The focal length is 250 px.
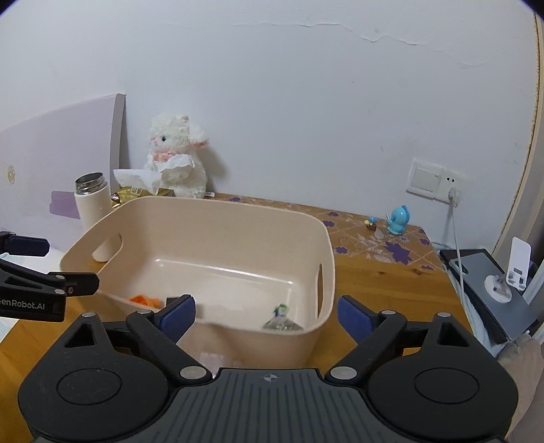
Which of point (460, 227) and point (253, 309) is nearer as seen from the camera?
point (253, 309)

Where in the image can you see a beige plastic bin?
(217, 212)

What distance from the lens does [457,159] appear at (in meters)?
0.512

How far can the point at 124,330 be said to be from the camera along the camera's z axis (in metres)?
0.076

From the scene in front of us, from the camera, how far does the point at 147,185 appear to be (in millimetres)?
481

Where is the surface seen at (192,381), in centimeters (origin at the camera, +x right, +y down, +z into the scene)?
(-2.0, 3.9, 5.2)

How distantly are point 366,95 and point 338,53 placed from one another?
11.6 centimetres

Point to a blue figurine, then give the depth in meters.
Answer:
(398, 220), 0.539 meters

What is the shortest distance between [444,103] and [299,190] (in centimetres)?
43.8

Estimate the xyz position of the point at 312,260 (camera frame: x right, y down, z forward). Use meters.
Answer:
(0.055, 0.052, 0.340)

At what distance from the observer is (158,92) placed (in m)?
0.569

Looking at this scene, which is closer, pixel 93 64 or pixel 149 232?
pixel 149 232

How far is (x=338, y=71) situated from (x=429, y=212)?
424 millimetres

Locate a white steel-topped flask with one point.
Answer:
(92, 208)

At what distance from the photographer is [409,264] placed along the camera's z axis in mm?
458

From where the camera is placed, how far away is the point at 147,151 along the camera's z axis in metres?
0.655

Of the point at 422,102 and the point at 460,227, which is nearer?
the point at 422,102

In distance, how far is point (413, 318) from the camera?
331 millimetres

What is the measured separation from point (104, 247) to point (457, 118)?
0.808m

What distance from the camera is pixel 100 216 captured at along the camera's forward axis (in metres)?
0.352
